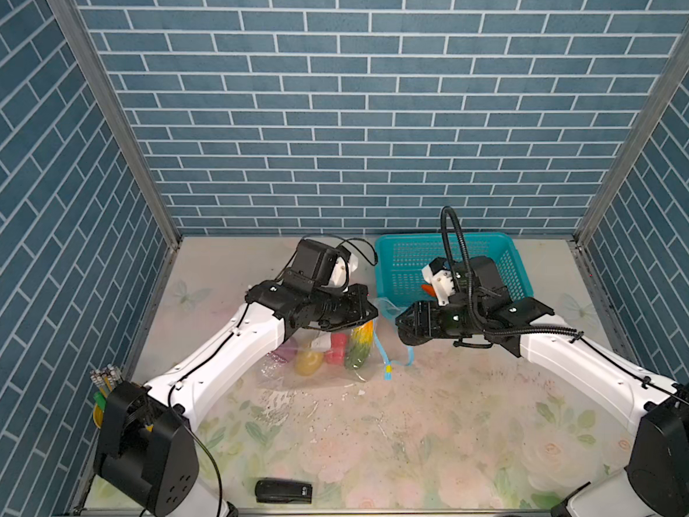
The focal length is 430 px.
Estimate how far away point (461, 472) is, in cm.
83.8
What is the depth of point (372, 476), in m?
0.828
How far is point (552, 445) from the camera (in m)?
0.866
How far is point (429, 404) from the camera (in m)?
0.924
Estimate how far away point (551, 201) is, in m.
1.183
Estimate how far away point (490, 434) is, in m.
0.881
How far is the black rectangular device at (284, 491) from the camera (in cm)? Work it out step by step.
Real size ≈ 10.4 cm
Opposite edges: (256, 491), (313, 491)
Size in pixels = 313 − 256 = 57 px
Depth = focal length × real size / size in pixels = 430 × 10.4 / 57 = 78.5 cm
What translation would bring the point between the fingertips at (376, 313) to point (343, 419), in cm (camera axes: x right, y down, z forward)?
-6.7, 22.9, 7.9
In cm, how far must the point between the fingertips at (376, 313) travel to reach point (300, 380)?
26.2
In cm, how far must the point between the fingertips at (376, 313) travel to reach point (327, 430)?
27.3
